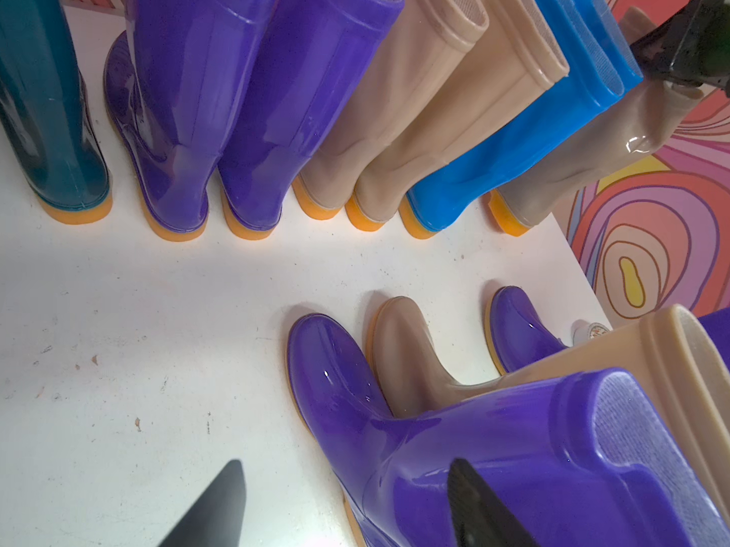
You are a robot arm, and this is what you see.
Still short of the purple boot at pixel 329,26 after the jaws advance 9 centimetres straight ahead?
Yep
how do i move the hand so it points straight at the purple boot at pixel 329,26, left/right and up/down
I need it in cm.
left by 0.9, up by 12.3
Left or right: where is the beige boot at pixel 443,20 relative to the jaws?
right
How much further along its pointing direction must the tool tip go to reach the level of the beige boot at pixel 443,20? I need it in cm.
21.5
